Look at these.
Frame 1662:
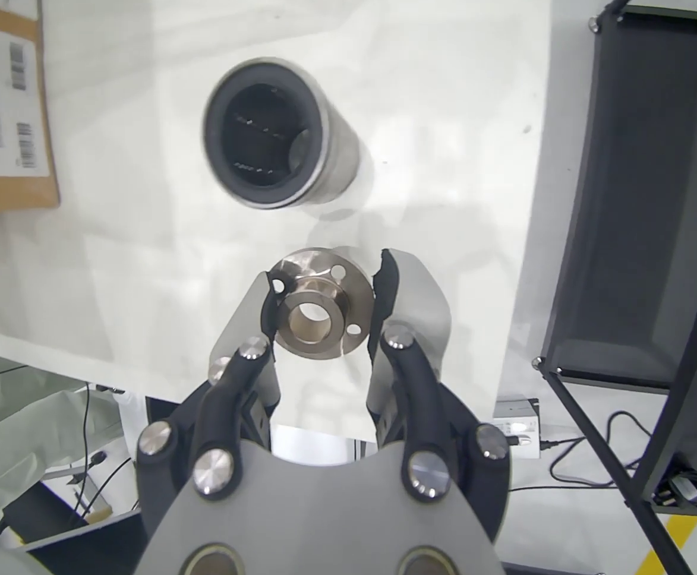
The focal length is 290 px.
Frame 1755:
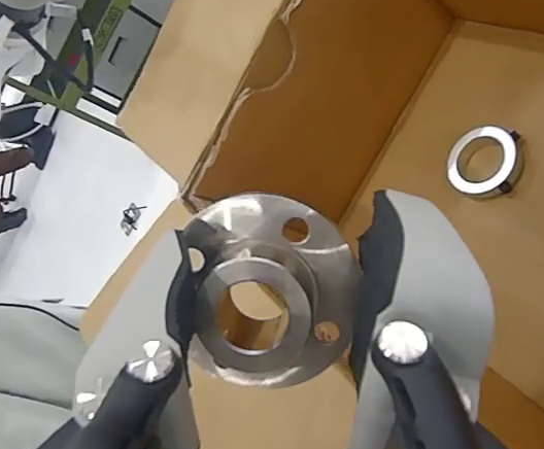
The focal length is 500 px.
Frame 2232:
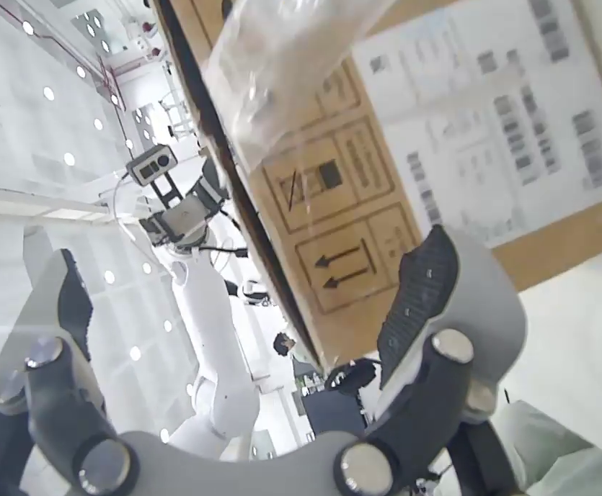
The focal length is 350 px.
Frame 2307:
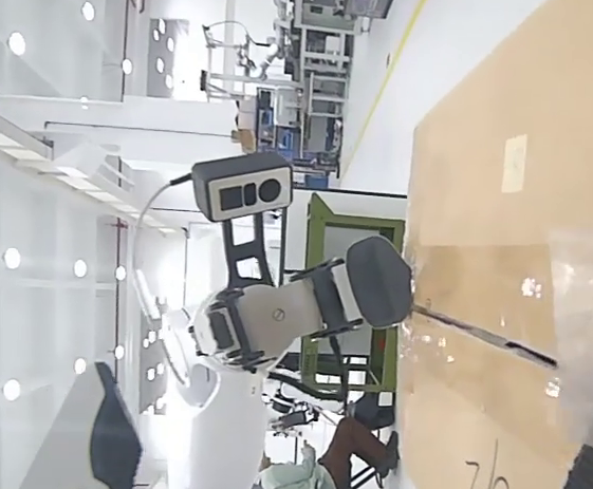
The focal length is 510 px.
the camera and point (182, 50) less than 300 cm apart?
no

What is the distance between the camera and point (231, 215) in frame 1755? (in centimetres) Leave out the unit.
12.9

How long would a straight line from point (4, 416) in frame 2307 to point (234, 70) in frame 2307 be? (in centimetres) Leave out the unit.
464.8

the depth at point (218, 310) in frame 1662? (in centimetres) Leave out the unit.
20.9

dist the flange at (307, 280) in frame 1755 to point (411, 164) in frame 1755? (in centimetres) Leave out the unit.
31.3

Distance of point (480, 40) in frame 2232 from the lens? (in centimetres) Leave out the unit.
13.8

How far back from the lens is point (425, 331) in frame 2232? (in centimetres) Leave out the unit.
8.3

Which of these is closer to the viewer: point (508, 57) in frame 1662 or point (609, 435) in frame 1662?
point (508, 57) in frame 1662

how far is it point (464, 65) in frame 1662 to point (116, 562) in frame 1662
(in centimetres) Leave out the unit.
79.9

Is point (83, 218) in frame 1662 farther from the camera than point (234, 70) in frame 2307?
no

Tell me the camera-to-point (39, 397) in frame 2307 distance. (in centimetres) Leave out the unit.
577.9

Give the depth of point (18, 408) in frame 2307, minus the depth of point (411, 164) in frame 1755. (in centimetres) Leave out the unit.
505.2

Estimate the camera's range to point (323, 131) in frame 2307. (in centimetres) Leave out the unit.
644.3

